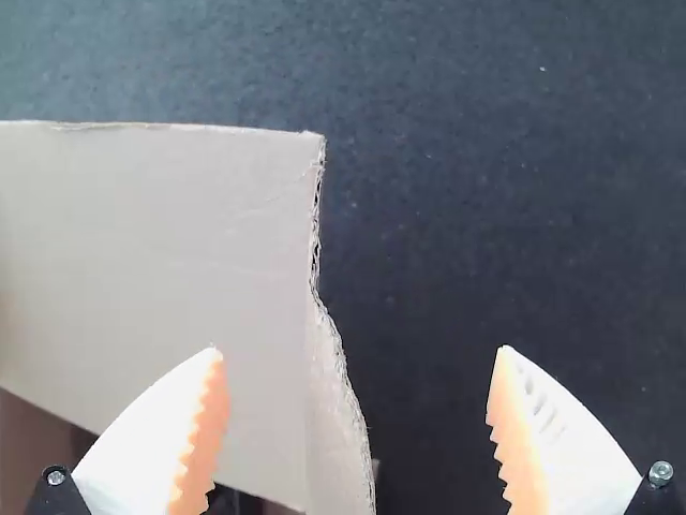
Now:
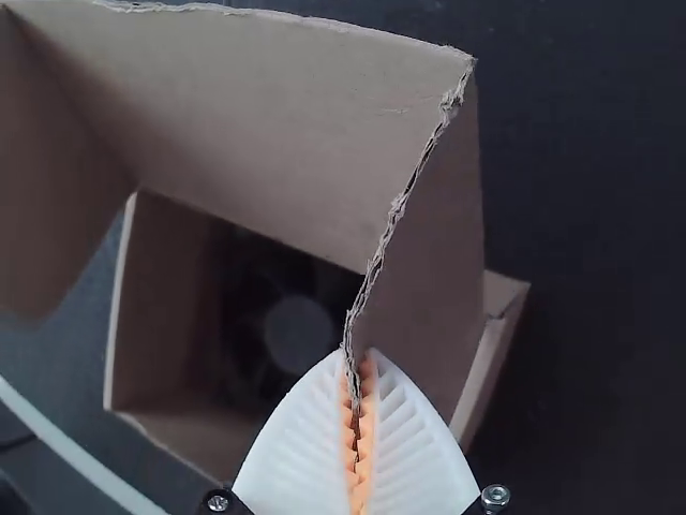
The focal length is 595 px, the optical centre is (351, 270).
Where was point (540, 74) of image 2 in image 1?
[392, 261]
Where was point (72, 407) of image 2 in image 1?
out of view
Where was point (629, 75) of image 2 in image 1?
[490, 251]
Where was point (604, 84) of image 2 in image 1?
[461, 264]
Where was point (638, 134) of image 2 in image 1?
[498, 314]
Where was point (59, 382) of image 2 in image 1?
out of view
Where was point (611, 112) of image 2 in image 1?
[469, 294]
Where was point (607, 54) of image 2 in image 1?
[465, 230]
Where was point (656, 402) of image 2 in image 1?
out of view
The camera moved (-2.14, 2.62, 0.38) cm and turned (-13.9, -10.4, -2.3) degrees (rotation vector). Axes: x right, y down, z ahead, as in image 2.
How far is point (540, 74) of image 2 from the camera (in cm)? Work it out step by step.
Same point in image 1: (392, 261)
Lens distortion: too large to triangulate
Depth: about 26.2 cm
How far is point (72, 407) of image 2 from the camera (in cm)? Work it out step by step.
Same point in image 1: out of view, so can't triangulate
Depth: about 44.0 cm
